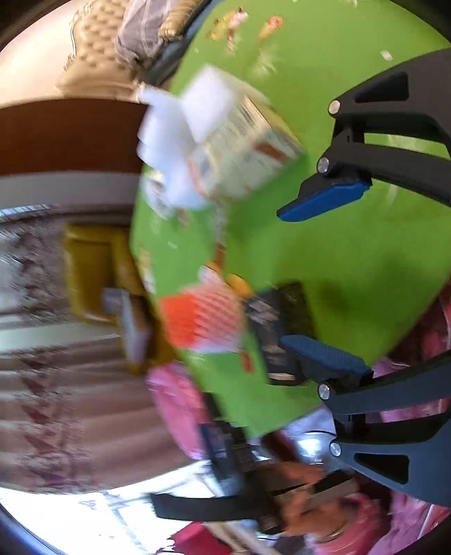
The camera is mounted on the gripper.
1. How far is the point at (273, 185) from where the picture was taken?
187 mm
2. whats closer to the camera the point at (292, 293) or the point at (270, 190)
The point at (292, 293)
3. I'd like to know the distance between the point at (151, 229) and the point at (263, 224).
327 mm
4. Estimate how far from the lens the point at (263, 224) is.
204 mm
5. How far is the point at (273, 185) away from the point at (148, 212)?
361 mm
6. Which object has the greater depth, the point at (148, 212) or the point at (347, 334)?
The point at (148, 212)
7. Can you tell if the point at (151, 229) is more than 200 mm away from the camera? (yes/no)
Yes
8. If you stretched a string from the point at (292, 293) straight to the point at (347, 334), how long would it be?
56 mm
